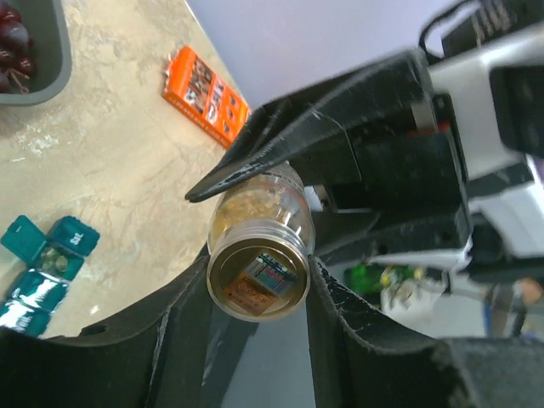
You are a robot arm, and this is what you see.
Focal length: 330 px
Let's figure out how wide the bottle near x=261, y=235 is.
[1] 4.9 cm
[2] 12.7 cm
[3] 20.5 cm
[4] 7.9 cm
[1] 4.9 cm
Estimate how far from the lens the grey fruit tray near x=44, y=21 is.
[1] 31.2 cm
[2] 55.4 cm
[1] 31.2 cm
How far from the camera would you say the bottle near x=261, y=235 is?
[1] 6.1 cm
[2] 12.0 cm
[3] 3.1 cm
[2] 12.0 cm
